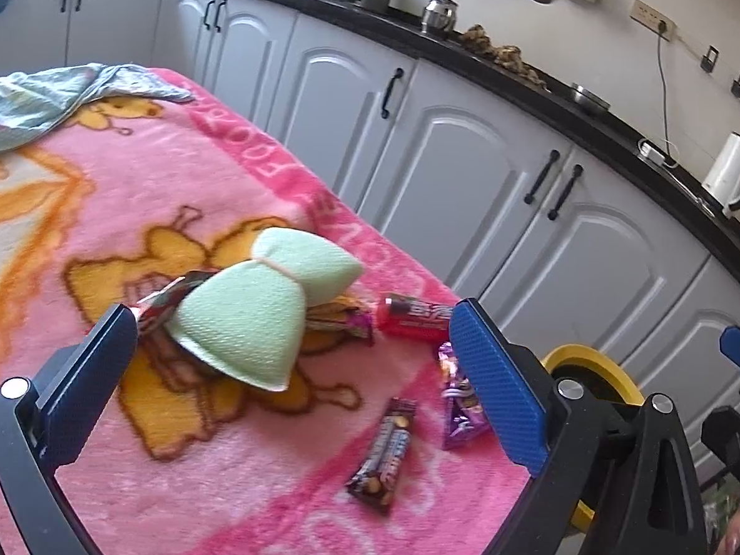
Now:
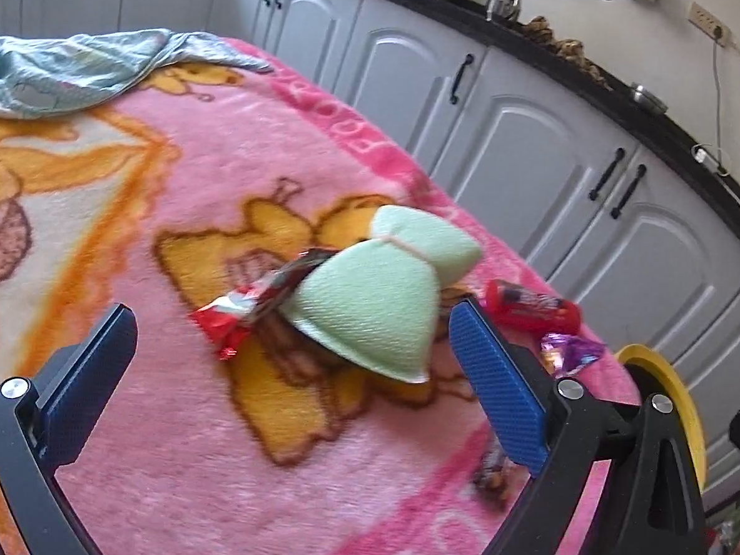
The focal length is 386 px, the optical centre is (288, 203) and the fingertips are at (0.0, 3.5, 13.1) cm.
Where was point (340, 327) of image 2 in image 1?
[209, 340]
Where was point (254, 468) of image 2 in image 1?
[136, 461]
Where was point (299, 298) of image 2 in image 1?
[178, 315]
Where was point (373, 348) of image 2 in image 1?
[237, 359]
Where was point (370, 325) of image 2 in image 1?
[234, 338]
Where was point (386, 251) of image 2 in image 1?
[257, 271]
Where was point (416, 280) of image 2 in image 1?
[280, 297]
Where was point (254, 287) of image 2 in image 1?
[140, 306]
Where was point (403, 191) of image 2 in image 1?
[301, 211]
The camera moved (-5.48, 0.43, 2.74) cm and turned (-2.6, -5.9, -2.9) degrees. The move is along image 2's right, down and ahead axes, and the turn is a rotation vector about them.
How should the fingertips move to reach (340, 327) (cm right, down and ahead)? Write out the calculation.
In image 1: (209, 340)
Lens distortion: too large to triangulate
Estimated depth ~ 19.2 cm
Right of the camera ~ 2.7 cm
Down from the camera ~ 6.4 cm
From the fingertips = (right, down, depth) - fingertips = (2.7, 6.4, 19.2) - (0.0, 3.5, 13.1) = (2.7, 2.9, 6.1) cm
Is that point where the fingertips would close? no
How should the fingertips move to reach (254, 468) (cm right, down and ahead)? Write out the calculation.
In image 1: (136, 461)
Lens distortion: too large to triangulate
Estimated depth ~ 14.4 cm
Right of the camera ~ -1.5 cm
Down from the camera ~ 12.0 cm
From the fingertips = (right, down, depth) - fingertips = (-1.5, 12.0, 14.4) - (0.0, 3.5, 13.1) = (-1.5, 8.5, 1.3) cm
Is that point where the fingertips would close? no
